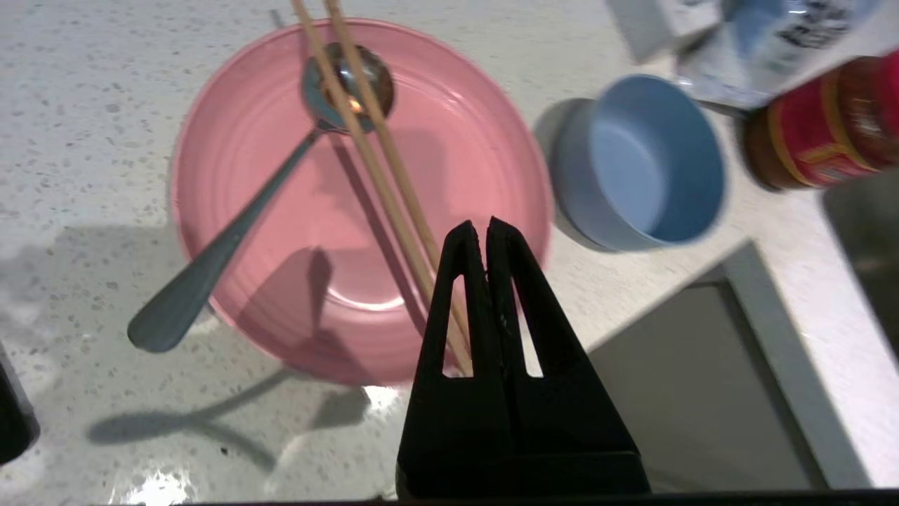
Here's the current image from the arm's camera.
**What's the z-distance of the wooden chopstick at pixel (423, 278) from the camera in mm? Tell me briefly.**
The wooden chopstick at pixel (423, 278) sits about 254 mm away.

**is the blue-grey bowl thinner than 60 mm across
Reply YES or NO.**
NO

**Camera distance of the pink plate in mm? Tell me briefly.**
I'd estimate 240 mm.

